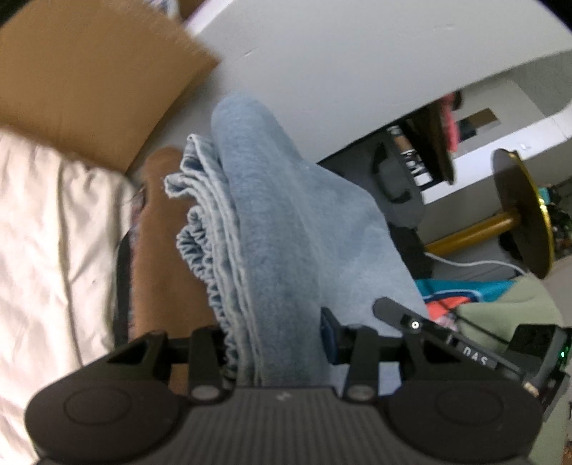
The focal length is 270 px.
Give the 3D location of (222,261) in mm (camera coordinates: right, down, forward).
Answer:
(-29, 5, 122)

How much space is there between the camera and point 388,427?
4.4 cm

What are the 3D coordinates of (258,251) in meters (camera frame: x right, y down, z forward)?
(-0.011, 0.001, 0.115)

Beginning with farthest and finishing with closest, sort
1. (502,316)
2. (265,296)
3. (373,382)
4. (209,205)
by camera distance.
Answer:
(502,316) > (209,205) > (265,296) > (373,382)

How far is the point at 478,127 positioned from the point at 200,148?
10.696 ft

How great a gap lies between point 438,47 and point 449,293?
32.0 centimetres

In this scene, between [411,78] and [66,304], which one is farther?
[411,78]

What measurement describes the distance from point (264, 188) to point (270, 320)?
6.2 centimetres

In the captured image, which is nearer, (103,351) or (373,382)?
(373,382)

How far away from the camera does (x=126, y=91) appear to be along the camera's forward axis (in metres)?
0.193

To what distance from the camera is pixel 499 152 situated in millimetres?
692

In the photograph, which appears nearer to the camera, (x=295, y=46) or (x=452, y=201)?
(x=295, y=46)

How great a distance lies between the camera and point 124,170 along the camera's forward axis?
29.0cm

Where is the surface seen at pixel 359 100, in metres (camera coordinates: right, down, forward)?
(0.094, -0.187, 0.285)

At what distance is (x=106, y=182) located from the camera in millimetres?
255

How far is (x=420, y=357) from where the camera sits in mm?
72

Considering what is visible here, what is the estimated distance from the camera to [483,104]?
1974 mm

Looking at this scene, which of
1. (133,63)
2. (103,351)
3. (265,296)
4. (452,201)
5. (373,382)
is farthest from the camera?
(452,201)

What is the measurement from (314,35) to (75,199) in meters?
0.305

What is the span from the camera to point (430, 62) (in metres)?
0.225

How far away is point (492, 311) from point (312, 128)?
0.339 meters

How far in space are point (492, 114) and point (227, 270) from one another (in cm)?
328.3

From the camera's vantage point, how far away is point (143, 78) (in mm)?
183
